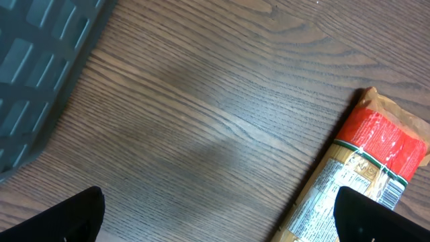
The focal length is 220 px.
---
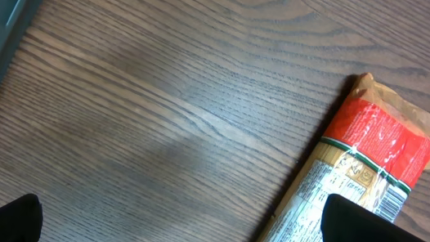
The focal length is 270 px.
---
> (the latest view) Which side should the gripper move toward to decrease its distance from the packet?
right
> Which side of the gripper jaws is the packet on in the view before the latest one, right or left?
right
